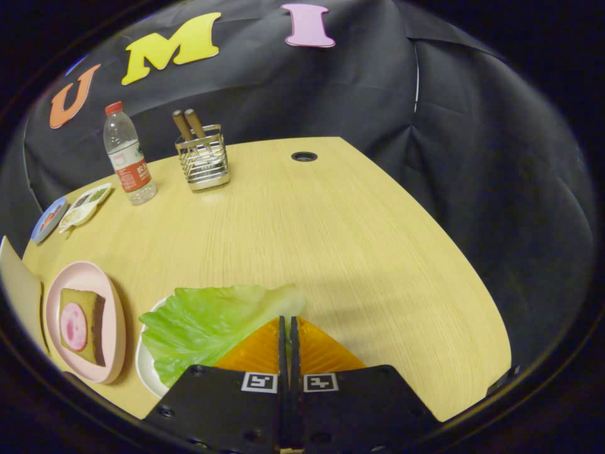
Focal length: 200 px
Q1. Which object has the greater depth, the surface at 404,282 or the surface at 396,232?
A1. the surface at 396,232

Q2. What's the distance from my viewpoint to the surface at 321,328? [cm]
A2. 15.6 cm

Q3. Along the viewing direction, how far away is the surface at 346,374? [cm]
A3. 6.1 cm

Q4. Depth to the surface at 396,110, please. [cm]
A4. 58.1 cm

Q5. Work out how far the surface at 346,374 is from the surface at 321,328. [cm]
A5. 10.0 cm

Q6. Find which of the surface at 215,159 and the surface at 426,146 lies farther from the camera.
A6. the surface at 426,146

